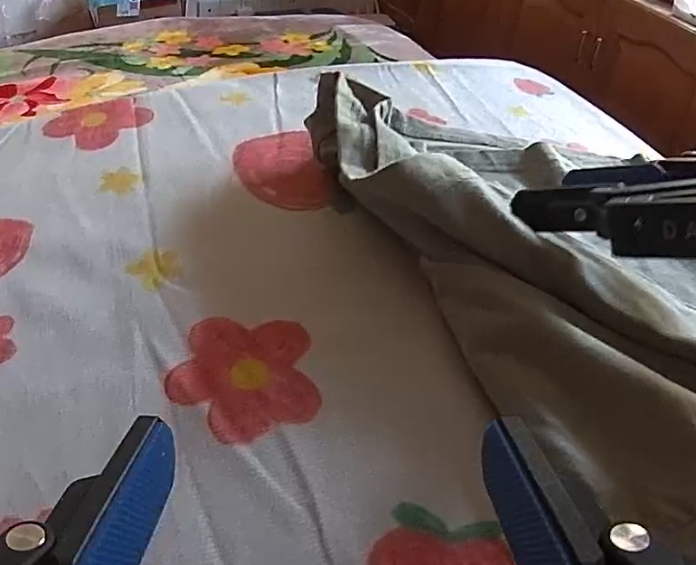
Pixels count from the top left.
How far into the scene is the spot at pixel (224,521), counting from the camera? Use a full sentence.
The camera sees the spot at pixel (224,521) at a depth of 15.1 cm.
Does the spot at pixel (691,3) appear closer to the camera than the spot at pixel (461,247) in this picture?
no
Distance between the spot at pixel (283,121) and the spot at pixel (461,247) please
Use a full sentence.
The direct distance between the spot at pixel (283,121) and the spot at pixel (461,247) works out to 15.2 cm.
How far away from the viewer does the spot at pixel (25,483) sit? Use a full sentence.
The spot at pixel (25,483) sits 14.7 cm from the camera.
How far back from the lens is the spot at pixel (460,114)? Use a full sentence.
Seen from the camera, the spot at pixel (460,114) lies at a depth of 36.3 cm.
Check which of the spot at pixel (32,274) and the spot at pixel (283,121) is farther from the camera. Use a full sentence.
Of the spot at pixel (32,274) and the spot at pixel (283,121), the camera is farther from the spot at pixel (283,121).
